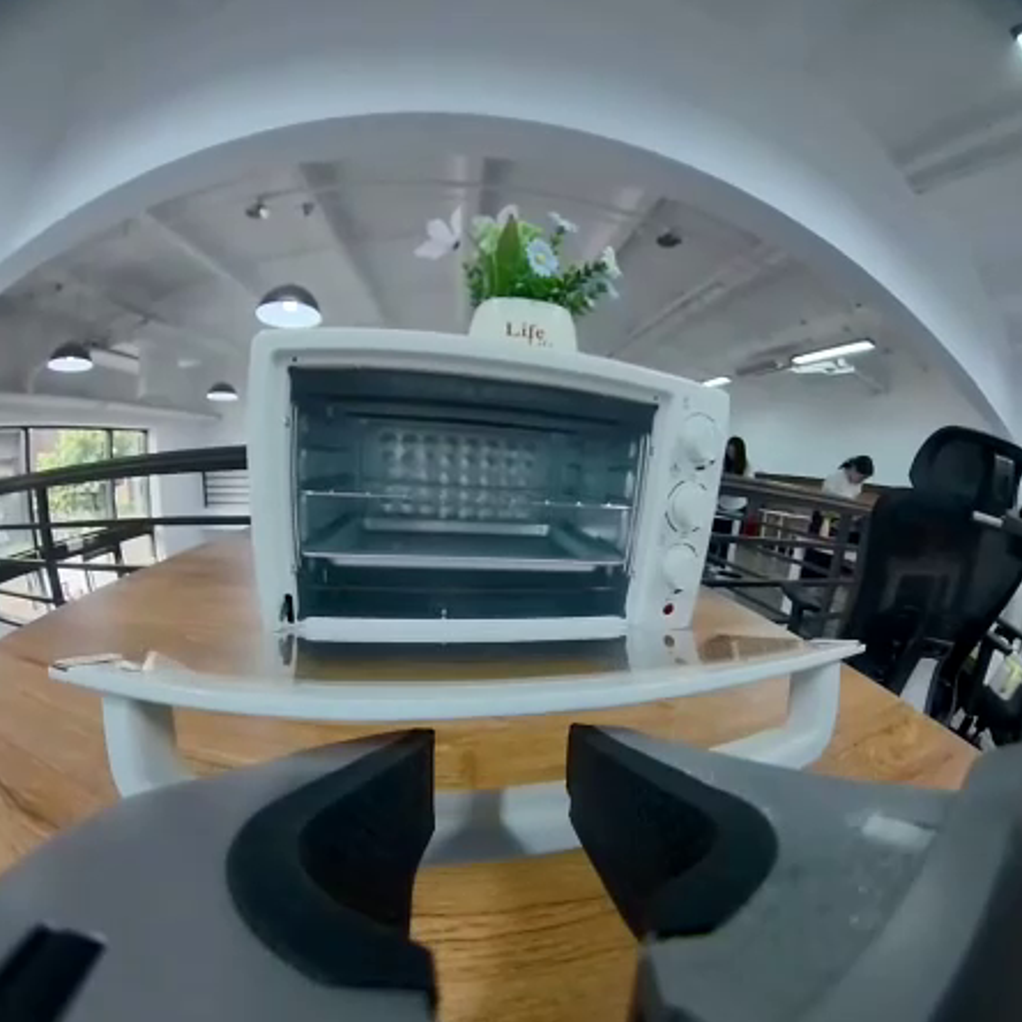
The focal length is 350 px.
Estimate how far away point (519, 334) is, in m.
0.315
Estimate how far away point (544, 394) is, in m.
0.283
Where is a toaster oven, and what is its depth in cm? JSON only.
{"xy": [445, 486], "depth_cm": 50.3}
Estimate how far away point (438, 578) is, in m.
0.308
